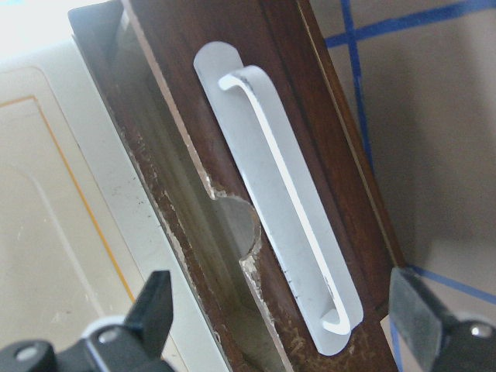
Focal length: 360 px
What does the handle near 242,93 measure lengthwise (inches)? About 7.7 in, I think.
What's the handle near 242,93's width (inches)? I'd estimate 1.4 in.
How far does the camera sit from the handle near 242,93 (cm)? About 19.9 cm.
